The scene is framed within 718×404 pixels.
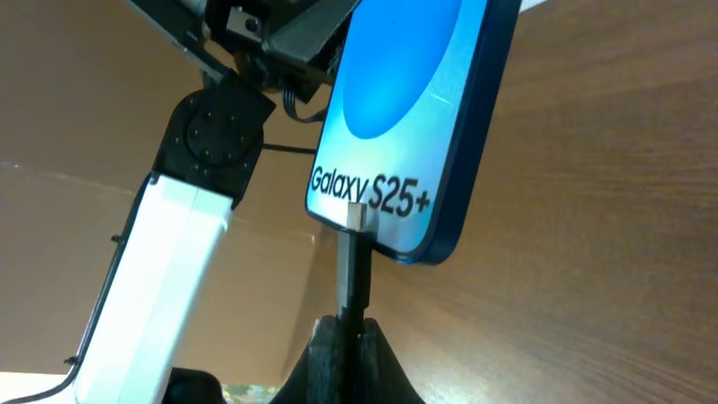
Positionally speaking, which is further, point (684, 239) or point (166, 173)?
point (684, 239)

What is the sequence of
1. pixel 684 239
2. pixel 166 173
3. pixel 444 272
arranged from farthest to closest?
1. pixel 444 272
2. pixel 684 239
3. pixel 166 173

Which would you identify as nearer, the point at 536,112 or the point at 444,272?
the point at 536,112

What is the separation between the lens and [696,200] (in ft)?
0.921

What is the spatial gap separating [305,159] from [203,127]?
2.190 feet

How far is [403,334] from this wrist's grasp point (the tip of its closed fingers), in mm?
485

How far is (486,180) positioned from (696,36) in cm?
23.7

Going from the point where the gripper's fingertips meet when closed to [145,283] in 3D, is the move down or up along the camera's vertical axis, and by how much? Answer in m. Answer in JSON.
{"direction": "down", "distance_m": 0.021}

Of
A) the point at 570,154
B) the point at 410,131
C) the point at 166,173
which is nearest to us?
the point at 410,131

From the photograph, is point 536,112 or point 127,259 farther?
point 536,112

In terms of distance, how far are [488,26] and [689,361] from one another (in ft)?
1.041

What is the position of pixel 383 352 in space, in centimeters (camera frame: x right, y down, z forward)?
(0.5, 3.0, 7.1)

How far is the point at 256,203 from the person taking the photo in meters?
0.856

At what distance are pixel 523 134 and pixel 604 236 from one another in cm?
16.3

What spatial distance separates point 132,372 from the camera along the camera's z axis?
25.2 centimetres

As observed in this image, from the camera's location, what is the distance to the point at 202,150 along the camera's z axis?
0.232 metres

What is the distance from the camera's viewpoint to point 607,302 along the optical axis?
1.034 feet

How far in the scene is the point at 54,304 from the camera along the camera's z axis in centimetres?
73.2

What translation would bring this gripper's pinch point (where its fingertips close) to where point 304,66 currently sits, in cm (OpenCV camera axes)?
(-2.4, -9.8, 7.7)

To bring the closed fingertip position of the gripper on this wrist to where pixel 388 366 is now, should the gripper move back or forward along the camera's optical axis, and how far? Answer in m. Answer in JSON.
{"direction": "back", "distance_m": 0.029}

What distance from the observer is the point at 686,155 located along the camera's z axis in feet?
0.962

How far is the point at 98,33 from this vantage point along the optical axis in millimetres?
693

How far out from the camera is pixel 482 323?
0.424 m

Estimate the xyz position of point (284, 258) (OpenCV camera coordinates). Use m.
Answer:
(-0.176, 0.143, 0.898)

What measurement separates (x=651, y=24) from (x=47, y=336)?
108.3 cm

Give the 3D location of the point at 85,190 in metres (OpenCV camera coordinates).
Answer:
(-0.548, -0.021, 0.732)
